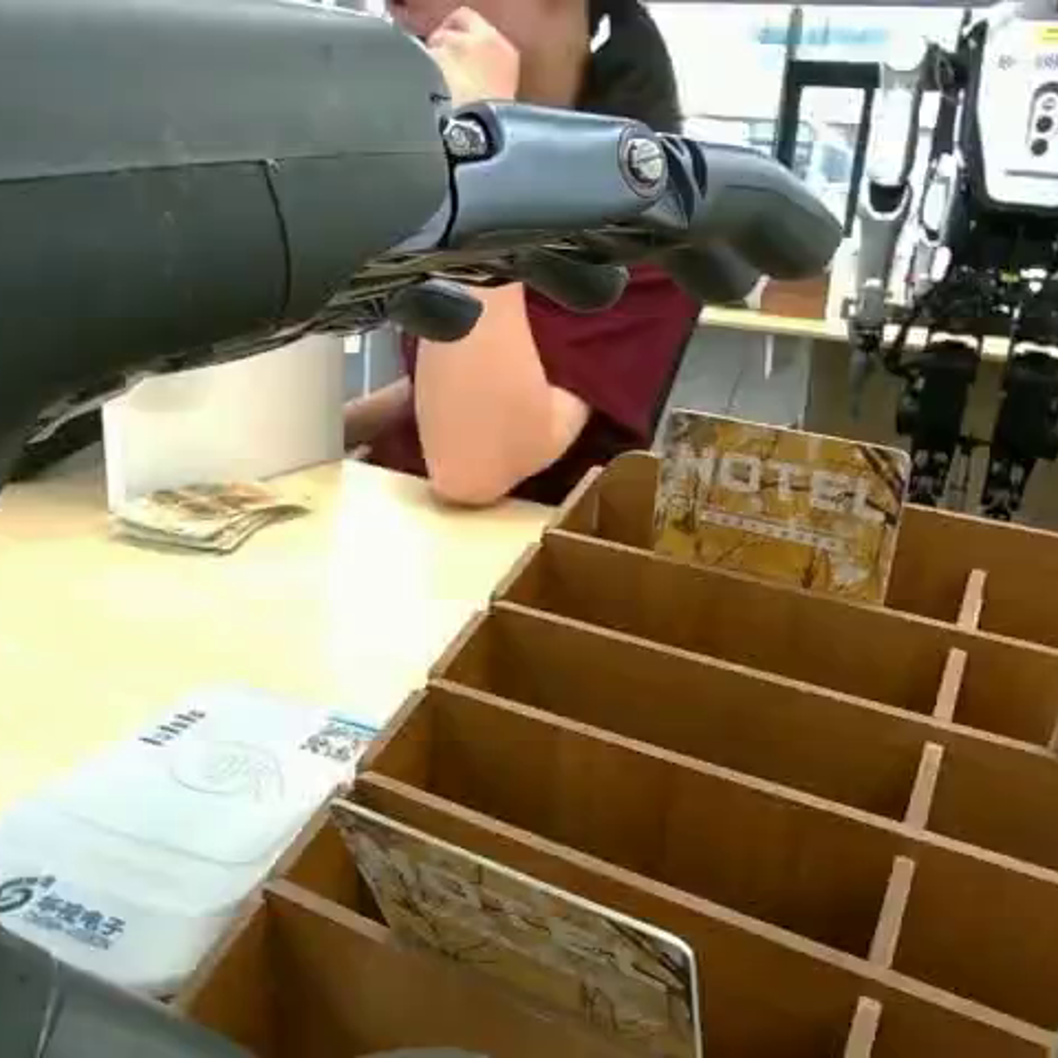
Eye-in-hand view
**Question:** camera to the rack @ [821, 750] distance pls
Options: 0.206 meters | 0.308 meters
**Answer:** 0.206 meters

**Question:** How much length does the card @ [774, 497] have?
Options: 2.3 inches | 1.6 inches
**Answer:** 2.3 inches

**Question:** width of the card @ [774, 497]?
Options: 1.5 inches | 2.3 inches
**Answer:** 1.5 inches

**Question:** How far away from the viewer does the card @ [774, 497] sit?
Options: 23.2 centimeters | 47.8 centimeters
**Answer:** 23.2 centimeters

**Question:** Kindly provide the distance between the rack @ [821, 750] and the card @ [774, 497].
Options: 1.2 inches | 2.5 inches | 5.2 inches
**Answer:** 2.5 inches

